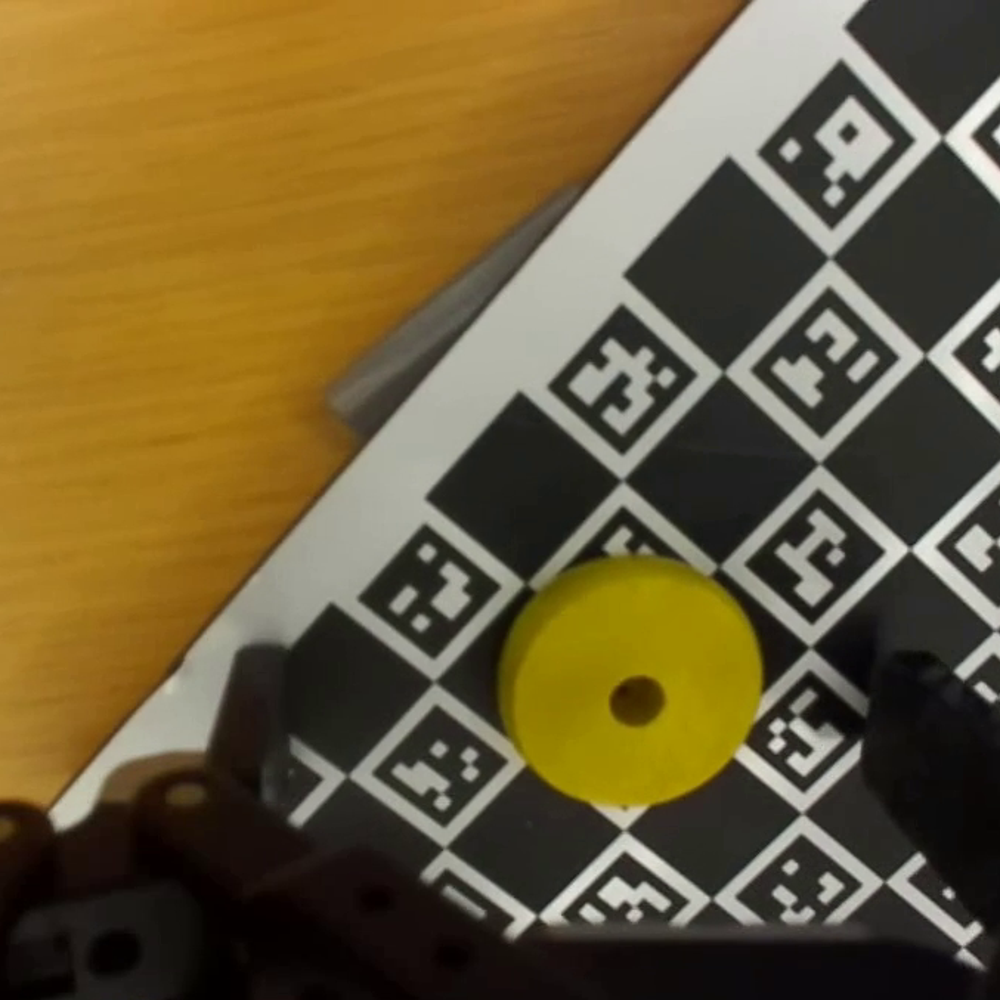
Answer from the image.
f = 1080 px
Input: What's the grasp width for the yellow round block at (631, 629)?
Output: 0.037 m
